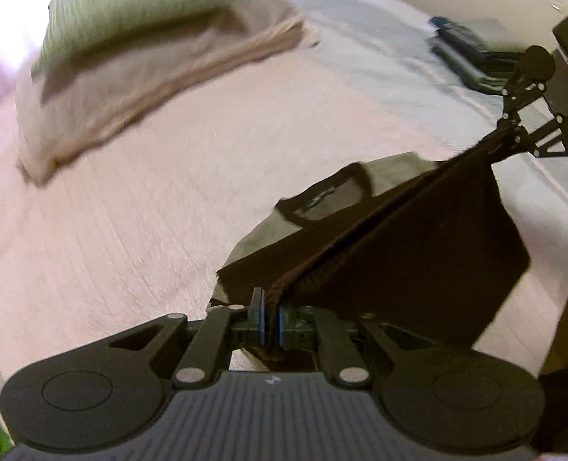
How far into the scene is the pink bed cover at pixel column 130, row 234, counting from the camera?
about 37.7 centimeters
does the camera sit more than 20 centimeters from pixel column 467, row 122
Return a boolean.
true
